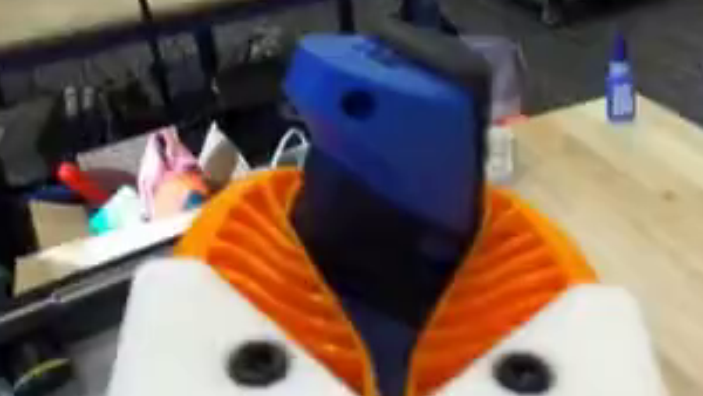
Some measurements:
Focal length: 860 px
(1) What's the range from the camera to the surface at (66,50)?
Solution: 2.14 m.
(2) Give the depth of the surface at (558,8) relative to the camera.
Solution: 3.74 m.
(3) Could you estimate how far the surface at (652,289) is from the camera?
Solution: 0.74 m.
(4) Determine whether the surface at (10,237) or the surface at (38,111) is closer to the camera.
Solution: The surface at (10,237).
(5) Give me the direct distance from the surface at (558,8) to the surface at (10,237).
Solution: 2.76 m.
